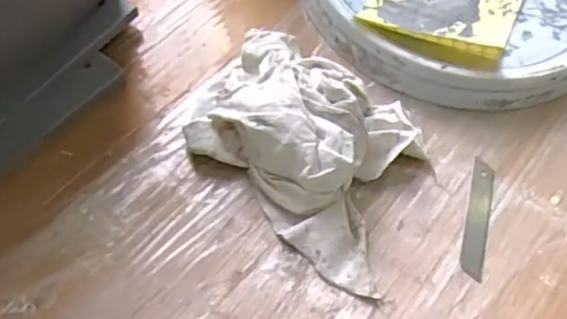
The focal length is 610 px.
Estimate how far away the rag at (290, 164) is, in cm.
45.1
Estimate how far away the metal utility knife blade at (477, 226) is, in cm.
45.7
